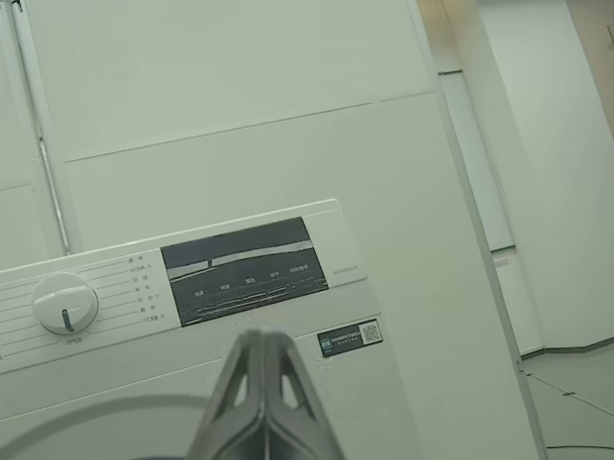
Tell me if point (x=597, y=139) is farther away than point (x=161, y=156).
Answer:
yes
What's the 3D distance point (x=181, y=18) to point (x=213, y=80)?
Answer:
~11.9 centimetres
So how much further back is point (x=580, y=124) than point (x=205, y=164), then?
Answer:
~210.3 centimetres
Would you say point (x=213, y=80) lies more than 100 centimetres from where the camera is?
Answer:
no
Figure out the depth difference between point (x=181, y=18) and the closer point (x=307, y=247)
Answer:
~39.6 centimetres
